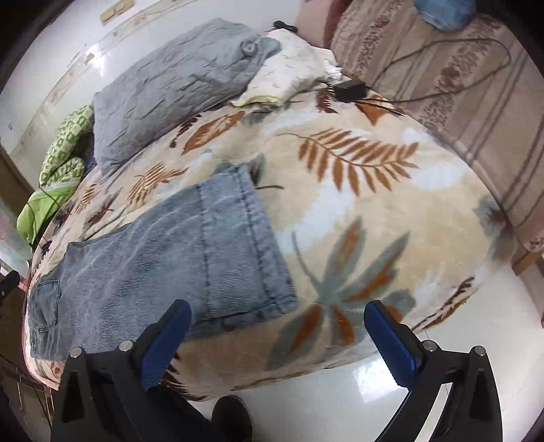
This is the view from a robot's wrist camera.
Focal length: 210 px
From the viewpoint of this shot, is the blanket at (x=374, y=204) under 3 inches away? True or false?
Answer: false
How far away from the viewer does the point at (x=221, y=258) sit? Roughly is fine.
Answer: 7 inches
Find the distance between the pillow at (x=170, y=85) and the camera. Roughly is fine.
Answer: 15 inches
